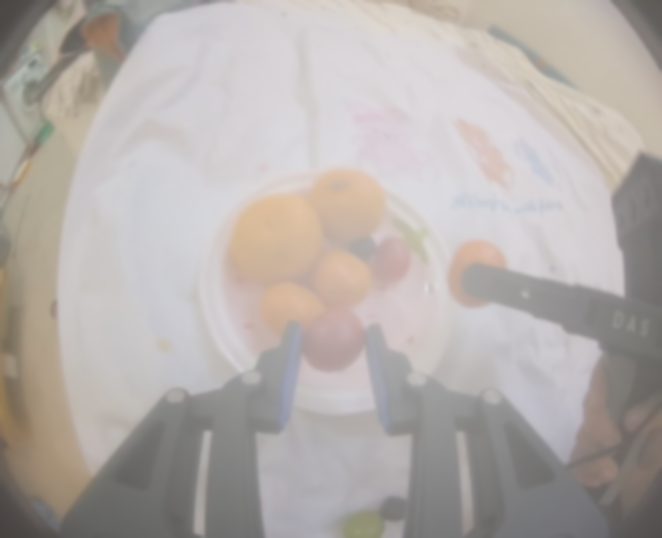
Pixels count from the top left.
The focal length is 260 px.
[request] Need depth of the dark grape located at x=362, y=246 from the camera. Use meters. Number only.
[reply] 0.206
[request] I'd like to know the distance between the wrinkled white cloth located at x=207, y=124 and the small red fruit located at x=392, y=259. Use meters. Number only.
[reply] 0.238
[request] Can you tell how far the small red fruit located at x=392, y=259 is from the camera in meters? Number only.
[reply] 0.196
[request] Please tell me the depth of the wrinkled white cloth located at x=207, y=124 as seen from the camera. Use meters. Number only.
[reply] 0.224
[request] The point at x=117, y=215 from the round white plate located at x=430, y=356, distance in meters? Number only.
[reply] 0.274
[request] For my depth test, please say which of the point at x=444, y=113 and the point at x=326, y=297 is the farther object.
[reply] point at x=444, y=113
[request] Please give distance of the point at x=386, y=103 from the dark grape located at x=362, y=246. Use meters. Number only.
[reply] 0.247
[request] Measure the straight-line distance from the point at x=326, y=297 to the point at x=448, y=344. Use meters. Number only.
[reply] 0.111
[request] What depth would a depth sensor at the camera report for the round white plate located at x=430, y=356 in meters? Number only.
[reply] 0.166
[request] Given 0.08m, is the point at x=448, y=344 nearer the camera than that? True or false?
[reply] false
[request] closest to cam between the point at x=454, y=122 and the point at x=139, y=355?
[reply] point at x=139, y=355
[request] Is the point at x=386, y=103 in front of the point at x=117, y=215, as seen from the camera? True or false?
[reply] false
